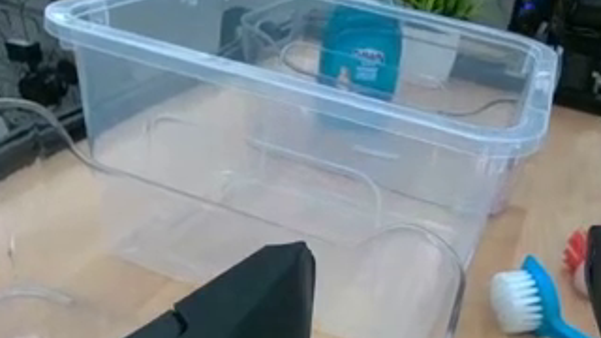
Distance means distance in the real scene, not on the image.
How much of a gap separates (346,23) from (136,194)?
184mm

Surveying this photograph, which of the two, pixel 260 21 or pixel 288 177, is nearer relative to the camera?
pixel 288 177

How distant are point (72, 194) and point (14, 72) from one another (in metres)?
1.651

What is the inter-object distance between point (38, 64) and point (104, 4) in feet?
5.428

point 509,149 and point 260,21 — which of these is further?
point 260,21

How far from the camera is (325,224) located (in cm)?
31.6

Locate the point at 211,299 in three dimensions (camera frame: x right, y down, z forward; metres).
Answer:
(-0.011, 0.017, 0.081)

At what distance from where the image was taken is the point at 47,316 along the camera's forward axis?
13.87 inches

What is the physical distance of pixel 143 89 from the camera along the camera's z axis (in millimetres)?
321

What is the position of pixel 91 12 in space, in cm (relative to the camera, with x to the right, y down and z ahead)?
(-11.3, -8.7, 35.0)

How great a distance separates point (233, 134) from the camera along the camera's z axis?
1.022 feet

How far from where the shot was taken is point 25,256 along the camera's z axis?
15.48 inches

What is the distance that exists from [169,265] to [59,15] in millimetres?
155

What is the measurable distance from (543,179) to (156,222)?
0.351 meters

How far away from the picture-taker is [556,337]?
1.110ft

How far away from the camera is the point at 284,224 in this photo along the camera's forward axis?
32.8 cm

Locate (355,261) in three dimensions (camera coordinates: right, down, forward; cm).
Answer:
(3.0, 4.8, 32.0)

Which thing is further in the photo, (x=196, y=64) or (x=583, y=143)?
(x=583, y=143)

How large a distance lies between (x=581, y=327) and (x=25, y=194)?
0.383 metres

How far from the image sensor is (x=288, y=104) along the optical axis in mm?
274

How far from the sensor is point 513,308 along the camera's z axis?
0.345 metres

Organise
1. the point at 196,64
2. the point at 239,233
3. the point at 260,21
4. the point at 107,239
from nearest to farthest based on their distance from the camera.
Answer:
the point at 196,64 < the point at 239,233 < the point at 107,239 < the point at 260,21

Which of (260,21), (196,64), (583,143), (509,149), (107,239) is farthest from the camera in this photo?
(583,143)
